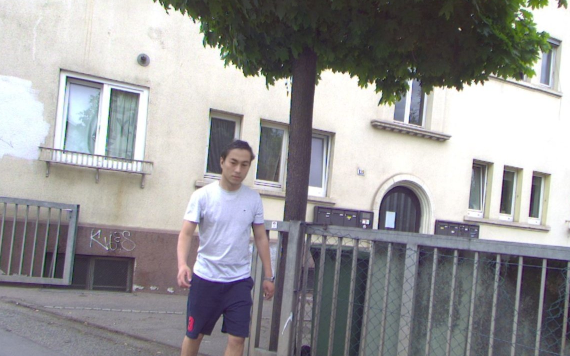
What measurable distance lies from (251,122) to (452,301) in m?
5.71

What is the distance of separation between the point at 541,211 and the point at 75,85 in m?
9.68

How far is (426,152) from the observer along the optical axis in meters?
9.64

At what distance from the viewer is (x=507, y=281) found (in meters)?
3.06

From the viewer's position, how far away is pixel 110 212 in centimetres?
761

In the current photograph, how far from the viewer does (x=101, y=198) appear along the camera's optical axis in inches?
298

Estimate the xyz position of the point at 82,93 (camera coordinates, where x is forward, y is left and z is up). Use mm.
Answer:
(7754, 2981, 1179)

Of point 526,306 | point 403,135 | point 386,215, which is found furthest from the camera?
point 386,215

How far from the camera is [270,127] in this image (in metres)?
8.72

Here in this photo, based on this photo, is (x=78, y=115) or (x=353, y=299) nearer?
(x=353, y=299)

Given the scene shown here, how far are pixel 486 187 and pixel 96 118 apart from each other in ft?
25.1

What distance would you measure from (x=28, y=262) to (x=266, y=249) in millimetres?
5081

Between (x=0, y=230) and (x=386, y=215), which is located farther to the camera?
(x=386, y=215)

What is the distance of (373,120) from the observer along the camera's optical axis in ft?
30.2

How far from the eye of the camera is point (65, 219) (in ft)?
24.3

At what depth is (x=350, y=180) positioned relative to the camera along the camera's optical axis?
9.03 m

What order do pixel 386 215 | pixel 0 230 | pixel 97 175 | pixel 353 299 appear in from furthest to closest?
1. pixel 386 215
2. pixel 97 175
3. pixel 0 230
4. pixel 353 299

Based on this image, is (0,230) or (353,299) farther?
(0,230)

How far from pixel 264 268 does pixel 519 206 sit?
8.83 metres

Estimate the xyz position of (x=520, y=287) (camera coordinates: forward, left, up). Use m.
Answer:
(3.00, -1.51, -0.67)

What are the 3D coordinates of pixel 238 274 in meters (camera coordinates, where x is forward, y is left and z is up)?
(3.31, 0.31, -0.63)

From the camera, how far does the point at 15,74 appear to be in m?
7.31

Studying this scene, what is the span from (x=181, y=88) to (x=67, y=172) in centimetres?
207
